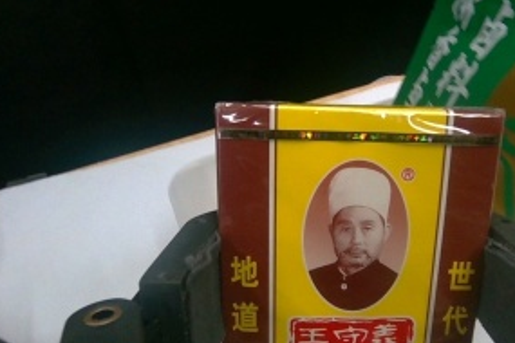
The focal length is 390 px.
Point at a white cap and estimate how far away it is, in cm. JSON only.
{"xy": [358, 186], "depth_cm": 8.3}
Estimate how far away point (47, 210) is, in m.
0.360
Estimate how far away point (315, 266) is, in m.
0.087
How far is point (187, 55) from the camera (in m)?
1.113
